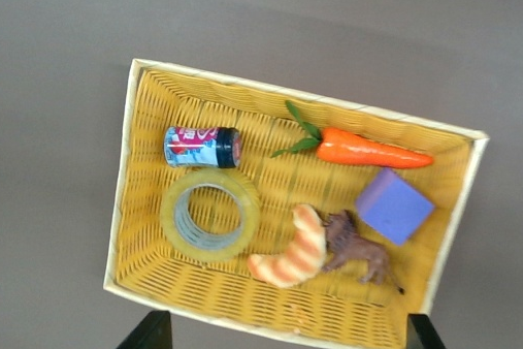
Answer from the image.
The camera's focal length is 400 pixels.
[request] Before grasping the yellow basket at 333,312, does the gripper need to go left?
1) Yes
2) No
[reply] 2
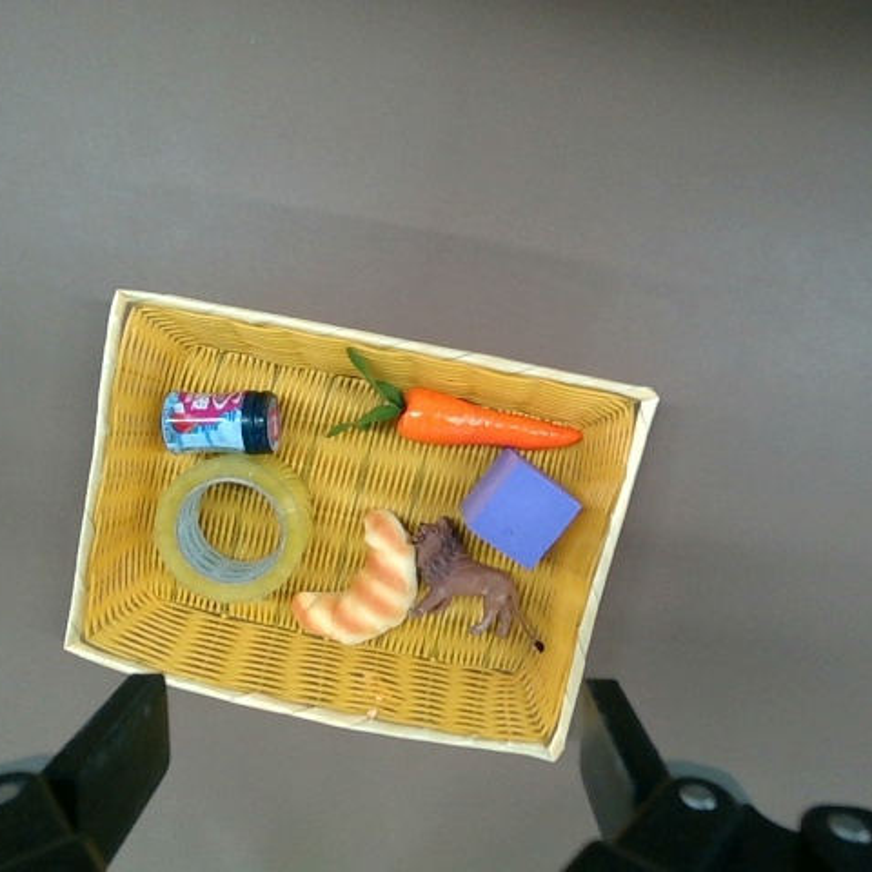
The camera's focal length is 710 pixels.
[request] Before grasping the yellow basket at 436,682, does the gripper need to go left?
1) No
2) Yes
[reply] 1
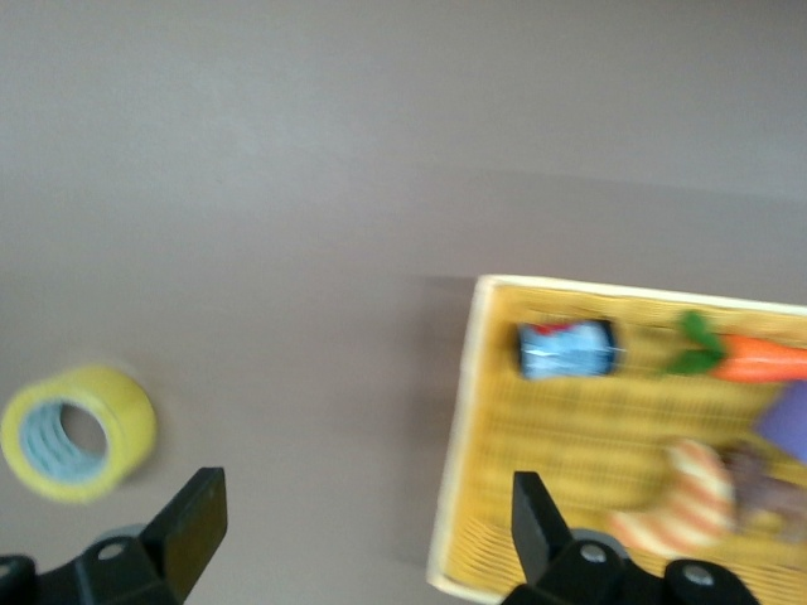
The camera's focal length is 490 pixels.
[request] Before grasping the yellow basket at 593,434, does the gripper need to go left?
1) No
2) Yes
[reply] 1
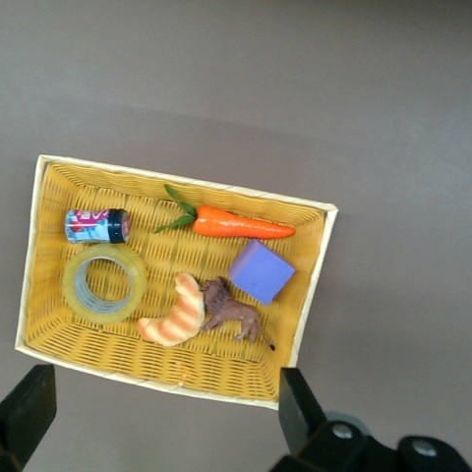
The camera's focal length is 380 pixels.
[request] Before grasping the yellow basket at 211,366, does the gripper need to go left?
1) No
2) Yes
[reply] 1
